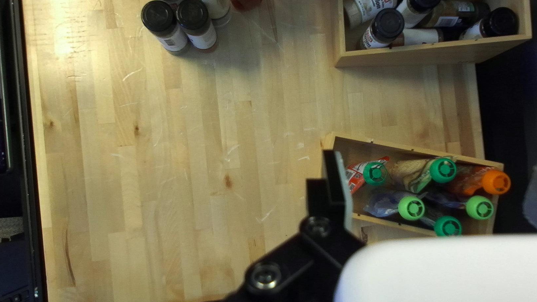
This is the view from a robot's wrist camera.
- Does the bottle at (157, 17) fit in 9 cm of space side to side? Write 1 for yes and 0 for no.
- 1
